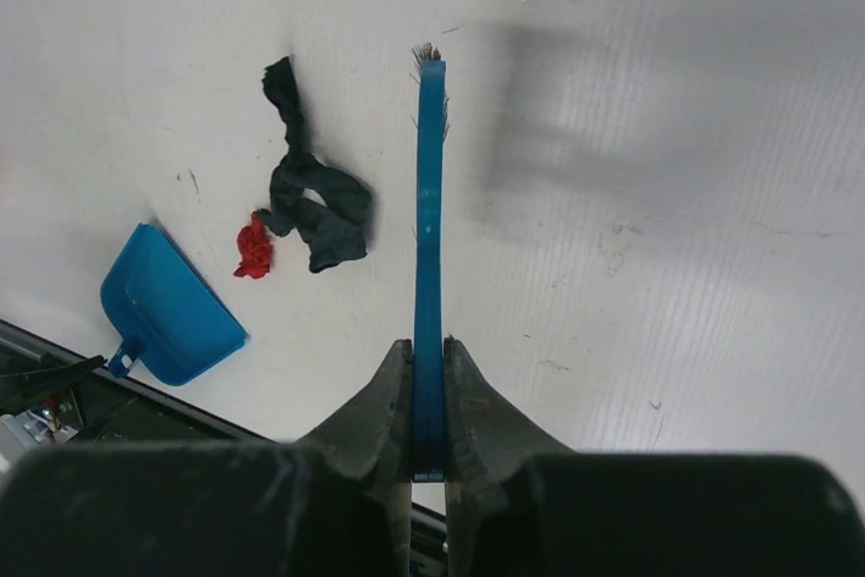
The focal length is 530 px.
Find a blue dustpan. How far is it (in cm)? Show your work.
Location: (180, 331)
Opposite edges: (110, 271), (197, 375)
Span in the image = √((197 − 110)² + (375 − 271)²) = 136 px
True span ≈ 12.3 cm
Distance = focal length × true span / span in the image = 530 × 12.3 / 136 = 47.9 cm
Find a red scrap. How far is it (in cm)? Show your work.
Location: (252, 241)
Opposite edges: (252, 277), (258, 216)
Span in the image = √((258 − 252)² + (277 − 216)²) = 61 px
True span ≈ 4.5 cm
Distance = focal length × true span / span in the image = 530 × 4.5 / 61 = 39.1 cm
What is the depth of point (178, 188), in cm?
40.7
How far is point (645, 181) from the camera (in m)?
0.258
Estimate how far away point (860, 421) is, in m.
0.257
